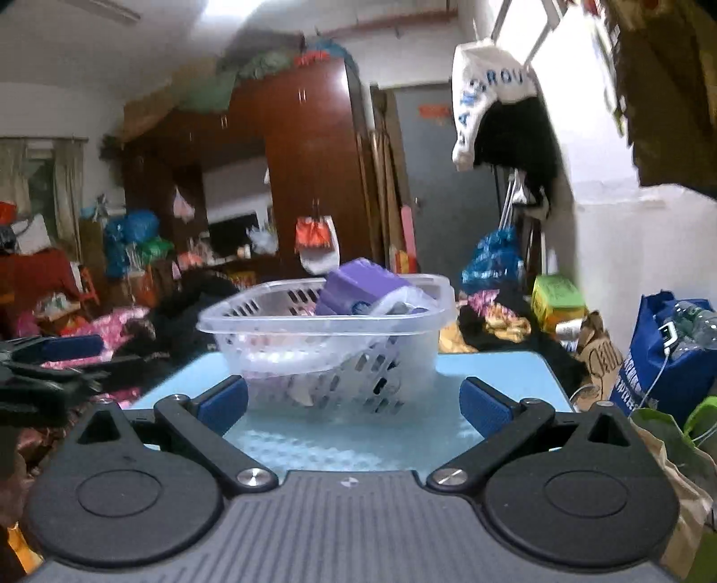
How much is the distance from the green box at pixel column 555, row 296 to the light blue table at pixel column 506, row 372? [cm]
Around 86.2 cm.
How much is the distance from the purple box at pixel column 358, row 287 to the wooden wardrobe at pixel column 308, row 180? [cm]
Around 235.7 cm.
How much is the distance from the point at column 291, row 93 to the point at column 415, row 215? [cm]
Around 145.3 cm.
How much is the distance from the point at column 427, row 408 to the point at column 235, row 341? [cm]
Around 22.0 cm.
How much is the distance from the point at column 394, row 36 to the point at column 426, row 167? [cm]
Around 145.4 cm.
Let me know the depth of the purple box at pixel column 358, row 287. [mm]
Around 359 mm.
